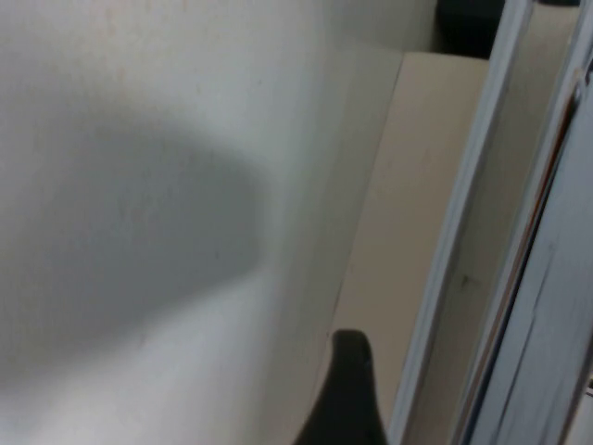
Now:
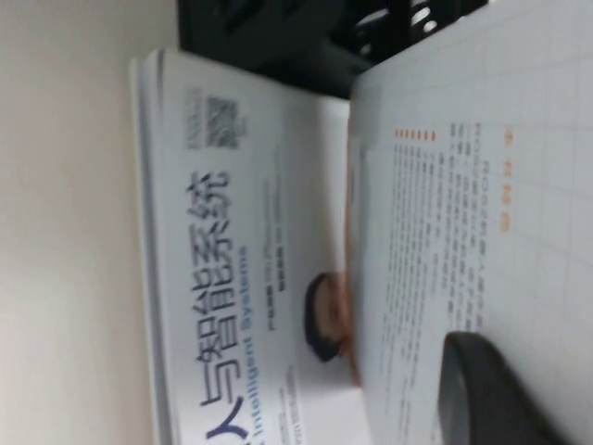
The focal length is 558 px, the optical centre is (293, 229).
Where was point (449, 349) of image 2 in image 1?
on the gripper
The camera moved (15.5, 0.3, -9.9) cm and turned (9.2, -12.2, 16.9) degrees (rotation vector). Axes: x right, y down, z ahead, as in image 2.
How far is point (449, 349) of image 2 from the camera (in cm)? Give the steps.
Match in image 1: it moves with the camera, so can't triangulate
Depth ≈ 10.6 cm
